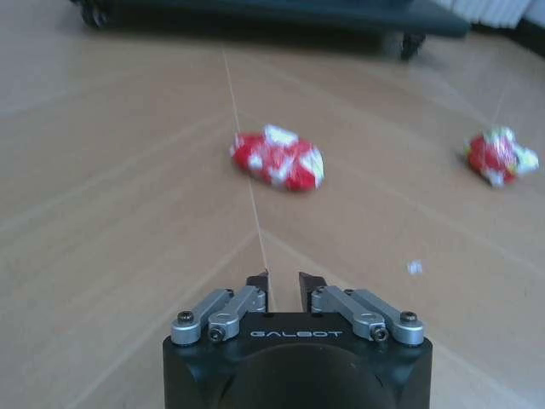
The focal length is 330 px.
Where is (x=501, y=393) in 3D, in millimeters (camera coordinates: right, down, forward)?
(156, 125, 223)

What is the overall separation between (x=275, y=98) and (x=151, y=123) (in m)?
0.174

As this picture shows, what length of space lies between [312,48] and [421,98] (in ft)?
0.700

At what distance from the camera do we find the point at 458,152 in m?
0.440

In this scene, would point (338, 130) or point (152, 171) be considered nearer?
point (152, 171)

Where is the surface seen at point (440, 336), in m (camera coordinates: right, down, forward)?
(0.128, 0.096, 0.246)

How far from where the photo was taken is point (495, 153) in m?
0.379

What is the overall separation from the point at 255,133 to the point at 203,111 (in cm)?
7.0

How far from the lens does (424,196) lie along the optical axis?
36.1 cm

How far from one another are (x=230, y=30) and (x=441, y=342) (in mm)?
586

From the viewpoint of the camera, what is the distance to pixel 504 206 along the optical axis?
1.229ft

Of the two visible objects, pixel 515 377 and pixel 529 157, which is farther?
pixel 529 157

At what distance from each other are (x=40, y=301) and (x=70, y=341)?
0.117 ft

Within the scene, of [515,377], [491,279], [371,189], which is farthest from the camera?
[371,189]

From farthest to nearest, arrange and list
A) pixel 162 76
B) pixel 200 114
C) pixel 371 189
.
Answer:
pixel 162 76
pixel 200 114
pixel 371 189

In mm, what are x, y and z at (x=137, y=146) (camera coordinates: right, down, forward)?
(-131, -61, 331)

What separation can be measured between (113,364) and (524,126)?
25.95 inches

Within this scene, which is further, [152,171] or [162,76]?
[162,76]

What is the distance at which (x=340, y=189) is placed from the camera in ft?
1.124

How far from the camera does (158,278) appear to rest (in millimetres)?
237

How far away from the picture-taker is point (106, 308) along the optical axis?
21.5cm

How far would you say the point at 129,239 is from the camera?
0.254 m

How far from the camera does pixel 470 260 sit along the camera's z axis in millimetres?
307
